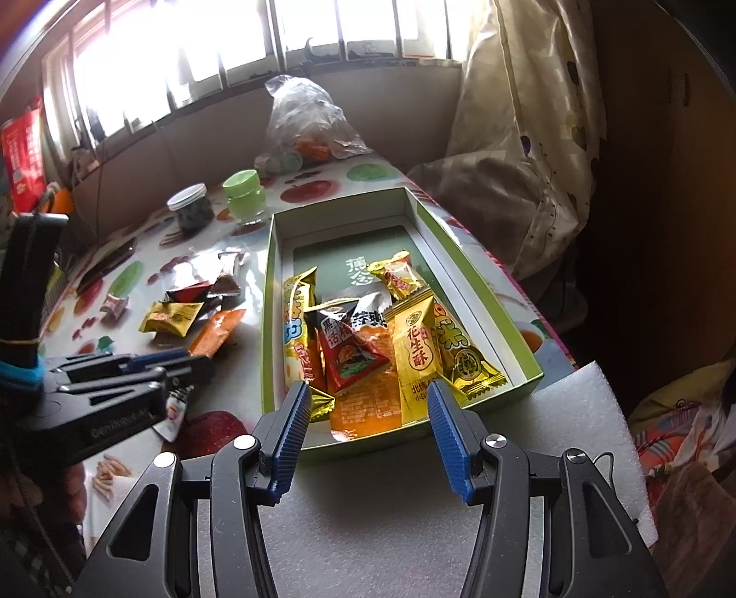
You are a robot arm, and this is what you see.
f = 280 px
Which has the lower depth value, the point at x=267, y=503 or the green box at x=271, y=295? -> point at x=267, y=503
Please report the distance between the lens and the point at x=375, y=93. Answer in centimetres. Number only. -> 52.1
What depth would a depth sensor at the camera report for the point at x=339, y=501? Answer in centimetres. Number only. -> 12.2
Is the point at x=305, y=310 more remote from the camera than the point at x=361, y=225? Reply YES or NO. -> NO
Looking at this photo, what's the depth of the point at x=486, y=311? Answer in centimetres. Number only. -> 18.1
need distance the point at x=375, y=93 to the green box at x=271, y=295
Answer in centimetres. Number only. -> 60.2
